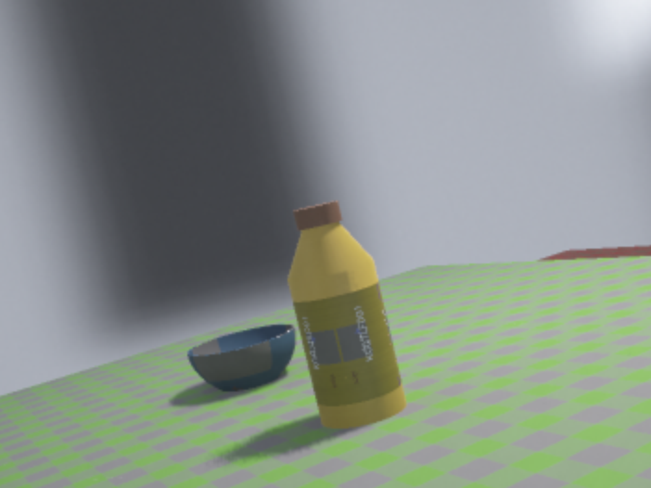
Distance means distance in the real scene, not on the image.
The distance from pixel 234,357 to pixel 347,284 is 19.5 cm.
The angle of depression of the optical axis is 4°.
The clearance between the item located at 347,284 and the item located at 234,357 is 12.2 cm.
